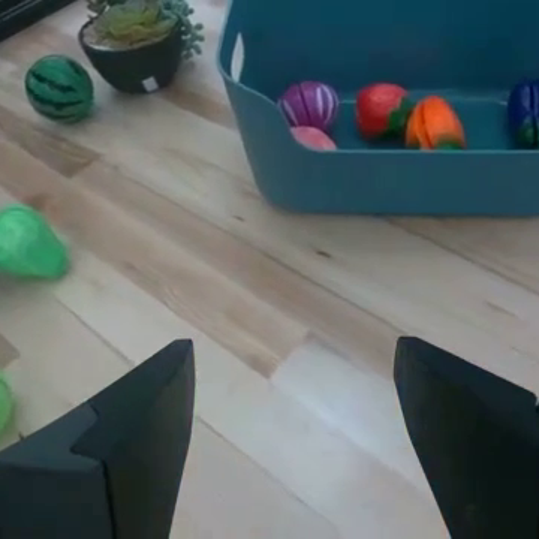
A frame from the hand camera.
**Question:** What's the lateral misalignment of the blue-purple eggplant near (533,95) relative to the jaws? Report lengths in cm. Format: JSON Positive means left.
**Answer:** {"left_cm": -22.3}

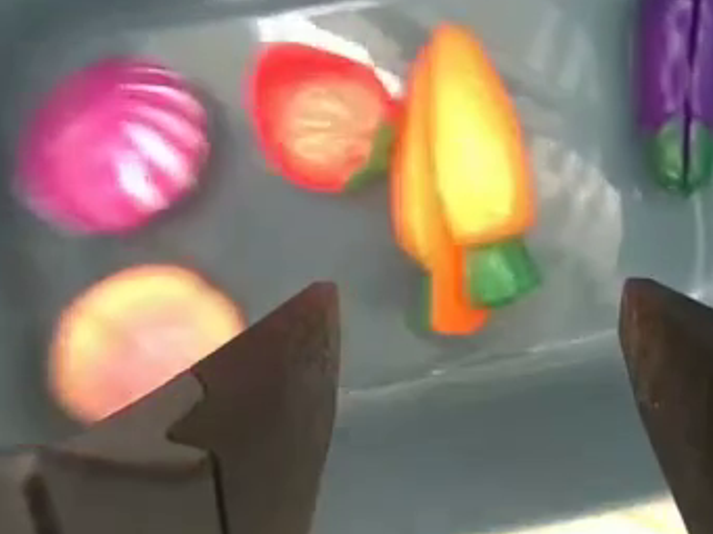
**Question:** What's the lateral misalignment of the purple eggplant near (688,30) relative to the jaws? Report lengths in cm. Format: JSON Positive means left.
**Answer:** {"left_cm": -7.7}

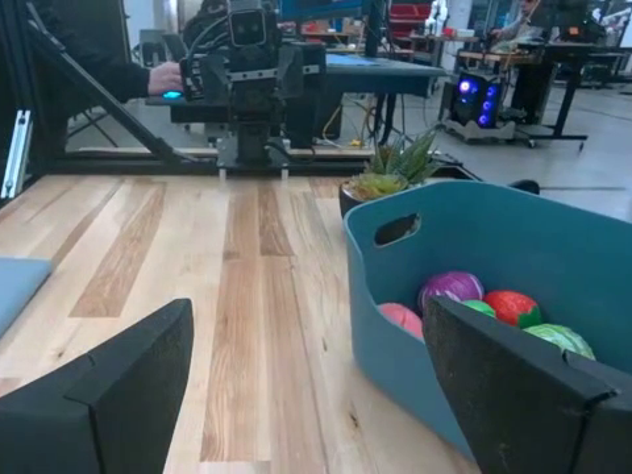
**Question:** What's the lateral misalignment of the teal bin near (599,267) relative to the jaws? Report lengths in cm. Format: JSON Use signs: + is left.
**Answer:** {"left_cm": -24.3}

